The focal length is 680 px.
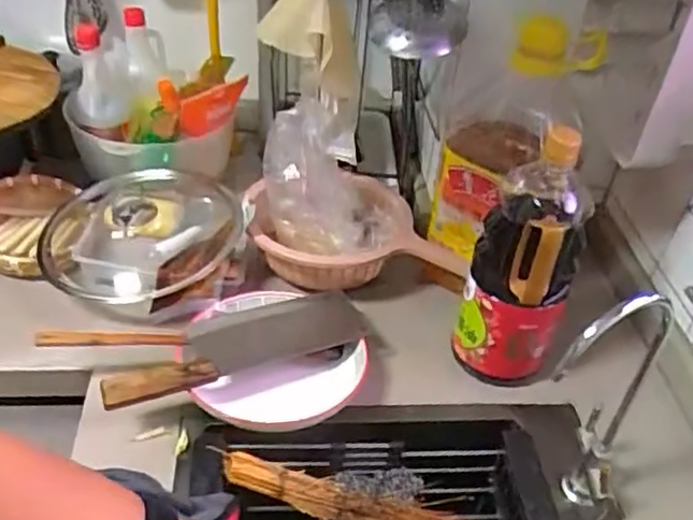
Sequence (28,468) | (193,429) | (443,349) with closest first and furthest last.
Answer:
(28,468) < (193,429) < (443,349)

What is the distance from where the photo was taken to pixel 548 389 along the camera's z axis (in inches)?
31.04

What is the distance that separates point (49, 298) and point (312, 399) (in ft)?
1.559

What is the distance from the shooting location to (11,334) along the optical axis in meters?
1.067

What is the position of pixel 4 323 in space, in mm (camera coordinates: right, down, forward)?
(-523, 101, 1049)

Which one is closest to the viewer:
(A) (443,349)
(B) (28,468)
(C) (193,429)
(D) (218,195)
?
(B) (28,468)

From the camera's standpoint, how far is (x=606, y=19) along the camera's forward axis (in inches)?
33.59

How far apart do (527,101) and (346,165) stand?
0.874 feet

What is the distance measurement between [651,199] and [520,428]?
308mm

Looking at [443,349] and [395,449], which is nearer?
[395,449]

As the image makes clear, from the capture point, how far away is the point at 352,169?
99.5 centimetres

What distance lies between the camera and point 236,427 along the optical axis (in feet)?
2.279

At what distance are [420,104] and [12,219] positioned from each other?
0.620 metres

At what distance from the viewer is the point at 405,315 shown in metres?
0.875

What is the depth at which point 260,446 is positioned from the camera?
0.715 meters

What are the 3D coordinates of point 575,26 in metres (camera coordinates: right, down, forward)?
(0.274, -0.275, 0.853)

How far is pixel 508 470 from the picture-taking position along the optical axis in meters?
0.728

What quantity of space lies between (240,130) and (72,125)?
309mm

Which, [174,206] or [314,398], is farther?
[174,206]

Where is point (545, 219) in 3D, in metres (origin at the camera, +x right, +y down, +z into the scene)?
(0.196, -0.037, 0.677)

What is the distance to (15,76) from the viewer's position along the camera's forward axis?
0.959 m

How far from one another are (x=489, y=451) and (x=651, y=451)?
18.9 cm
